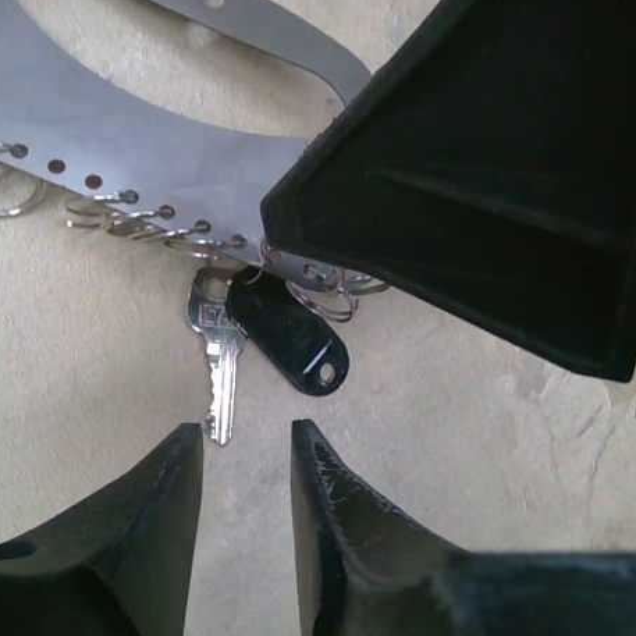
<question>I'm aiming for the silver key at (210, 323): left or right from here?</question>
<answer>left</answer>
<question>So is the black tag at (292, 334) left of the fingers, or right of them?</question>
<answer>right</answer>
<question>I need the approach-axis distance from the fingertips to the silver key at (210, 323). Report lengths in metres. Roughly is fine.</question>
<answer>about 0.04 m</answer>
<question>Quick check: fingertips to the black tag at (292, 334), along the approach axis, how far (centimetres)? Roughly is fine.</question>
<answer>about 4 cm</answer>
